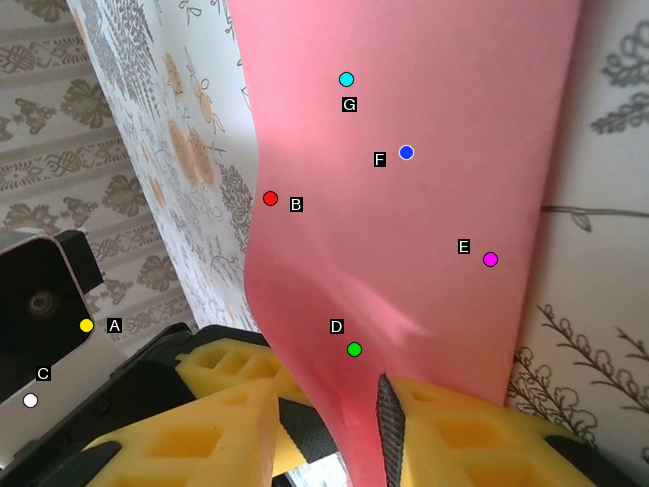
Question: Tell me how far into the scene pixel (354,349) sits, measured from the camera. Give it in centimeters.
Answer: 11.1 centimeters

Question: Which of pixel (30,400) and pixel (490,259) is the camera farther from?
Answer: Pixel (30,400)

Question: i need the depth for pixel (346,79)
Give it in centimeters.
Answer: 7.5 centimeters

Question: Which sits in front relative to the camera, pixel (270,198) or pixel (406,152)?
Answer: Pixel (406,152)

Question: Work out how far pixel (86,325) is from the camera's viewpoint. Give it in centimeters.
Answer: 14.2 centimeters

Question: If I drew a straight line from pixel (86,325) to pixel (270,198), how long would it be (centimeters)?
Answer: 8.4 centimeters

